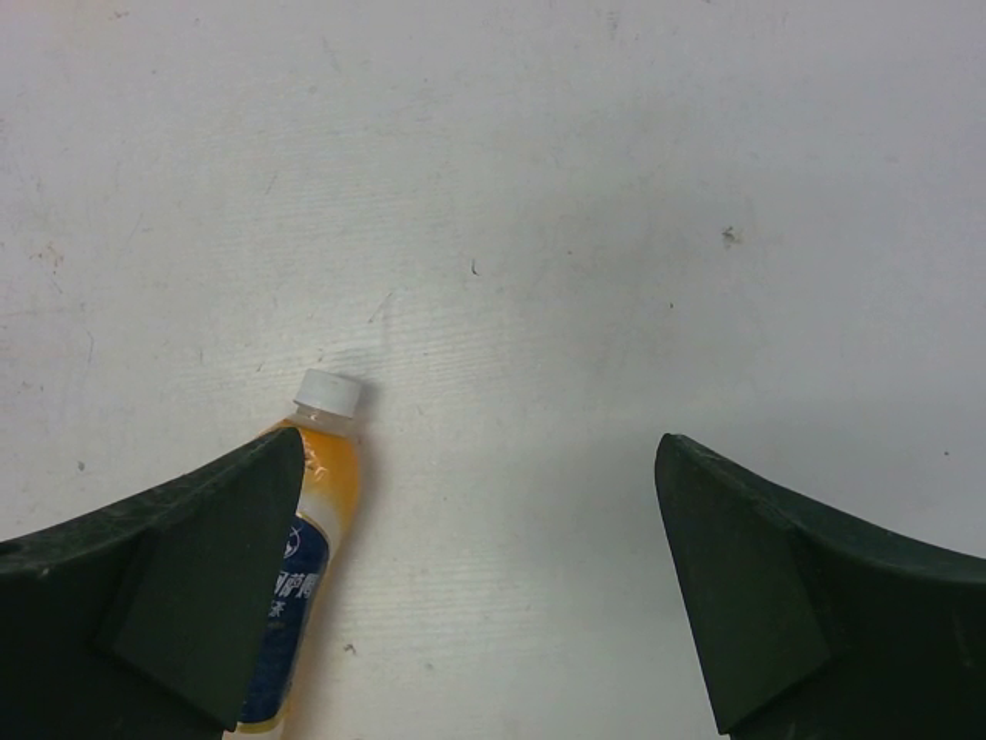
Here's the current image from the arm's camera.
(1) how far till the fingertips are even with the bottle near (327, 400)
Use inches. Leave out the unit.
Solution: 4.1
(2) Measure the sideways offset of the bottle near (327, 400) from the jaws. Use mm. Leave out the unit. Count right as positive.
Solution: -79
